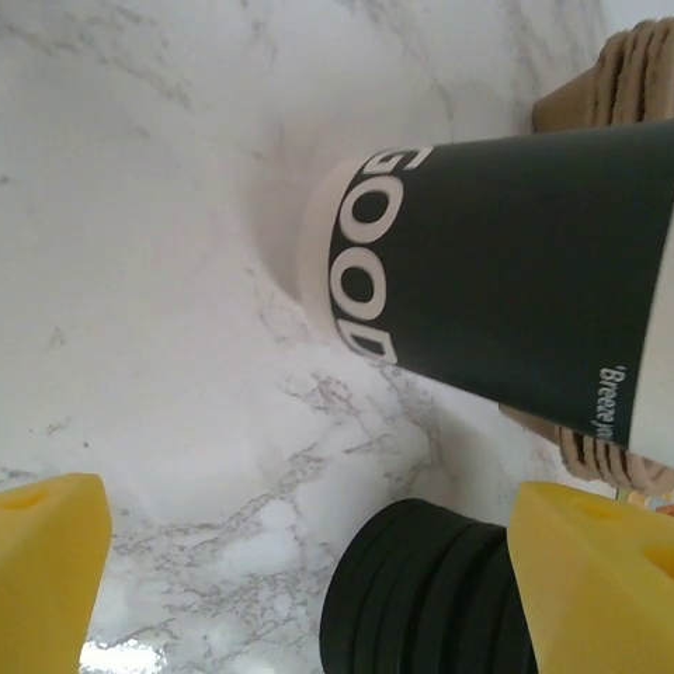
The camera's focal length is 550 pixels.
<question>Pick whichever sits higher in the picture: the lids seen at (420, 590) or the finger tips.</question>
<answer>the finger tips</answer>
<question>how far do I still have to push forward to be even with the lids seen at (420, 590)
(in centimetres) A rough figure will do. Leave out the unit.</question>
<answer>6</answer>
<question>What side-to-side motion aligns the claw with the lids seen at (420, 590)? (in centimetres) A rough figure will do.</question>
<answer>right 4</answer>
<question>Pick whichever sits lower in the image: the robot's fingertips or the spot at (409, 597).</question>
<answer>the spot at (409, 597)</answer>
